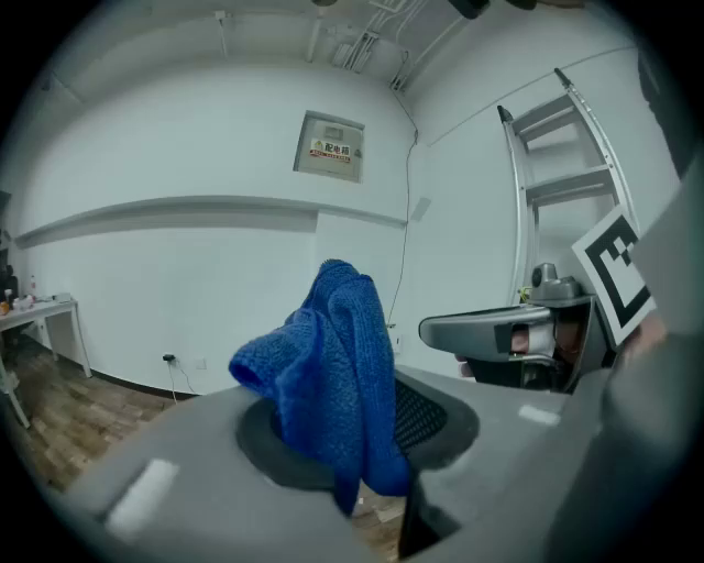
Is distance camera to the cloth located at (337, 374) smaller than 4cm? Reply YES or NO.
NO
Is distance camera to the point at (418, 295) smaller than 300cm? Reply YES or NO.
YES
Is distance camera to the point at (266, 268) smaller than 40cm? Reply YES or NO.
NO
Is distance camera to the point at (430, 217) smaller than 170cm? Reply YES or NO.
YES
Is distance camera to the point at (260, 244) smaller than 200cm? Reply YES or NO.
YES
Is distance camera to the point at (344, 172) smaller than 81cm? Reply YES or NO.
NO
